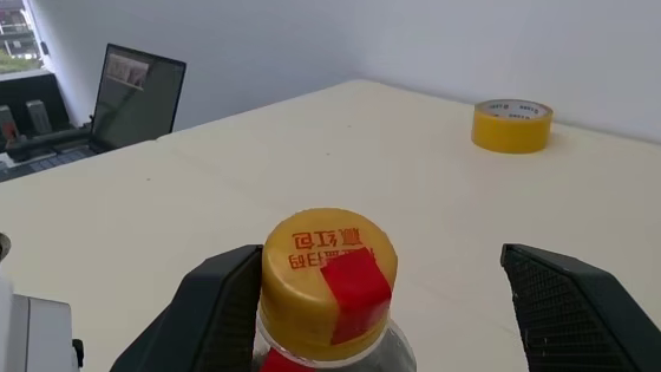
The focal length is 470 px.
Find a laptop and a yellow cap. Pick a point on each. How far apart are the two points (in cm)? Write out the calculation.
Laptop: at (142, 84), depth ≈ 89.6 cm
Yellow cap: at (299, 302), depth ≈ 8.9 cm
Difference across the image ≈ 45.3 cm
Depth difference = 89.6 − 8.9 = 80.7 cm
Straight-line distance = √(difference across the image² + depth difference²) = √(45.3² + 80.7²) = 92.5 cm
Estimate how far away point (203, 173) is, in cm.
55.4
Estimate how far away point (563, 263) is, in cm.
8.5
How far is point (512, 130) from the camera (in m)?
0.56
